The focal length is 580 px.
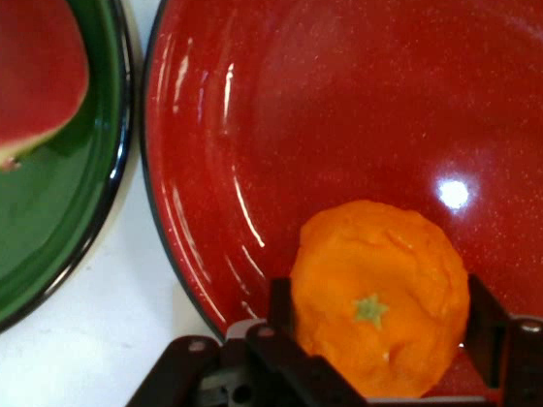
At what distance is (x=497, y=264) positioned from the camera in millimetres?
235

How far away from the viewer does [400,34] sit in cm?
23.5

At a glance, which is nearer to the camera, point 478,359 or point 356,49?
point 478,359

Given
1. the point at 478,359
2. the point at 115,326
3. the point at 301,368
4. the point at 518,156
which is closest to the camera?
the point at 301,368

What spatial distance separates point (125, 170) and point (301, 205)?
0.262ft

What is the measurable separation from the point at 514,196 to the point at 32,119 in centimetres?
18.3

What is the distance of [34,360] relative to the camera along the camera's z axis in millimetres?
271

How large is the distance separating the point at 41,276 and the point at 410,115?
168mm

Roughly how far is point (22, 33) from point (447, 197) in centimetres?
17.7

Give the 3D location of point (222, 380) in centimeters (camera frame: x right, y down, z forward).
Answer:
(-1.1, 4.0, 13.1)

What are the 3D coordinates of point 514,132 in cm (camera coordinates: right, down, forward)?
(9.5, -2.8, 23.2)

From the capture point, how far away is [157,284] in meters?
0.26

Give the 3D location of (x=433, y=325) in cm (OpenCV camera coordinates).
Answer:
(4.4, 3.3, 15.9)

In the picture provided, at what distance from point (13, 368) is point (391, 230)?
197mm

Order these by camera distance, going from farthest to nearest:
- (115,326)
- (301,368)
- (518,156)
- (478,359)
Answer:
(115,326) → (518,156) → (478,359) → (301,368)

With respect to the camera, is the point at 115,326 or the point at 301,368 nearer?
the point at 301,368

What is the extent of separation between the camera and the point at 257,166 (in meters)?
0.25

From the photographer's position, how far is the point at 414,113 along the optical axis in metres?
0.24

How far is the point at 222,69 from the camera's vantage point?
0.789 feet

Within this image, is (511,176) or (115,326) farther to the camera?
(115,326)

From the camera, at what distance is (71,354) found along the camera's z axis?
269mm

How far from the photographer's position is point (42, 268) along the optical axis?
25.2 cm

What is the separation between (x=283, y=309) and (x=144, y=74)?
0.381ft
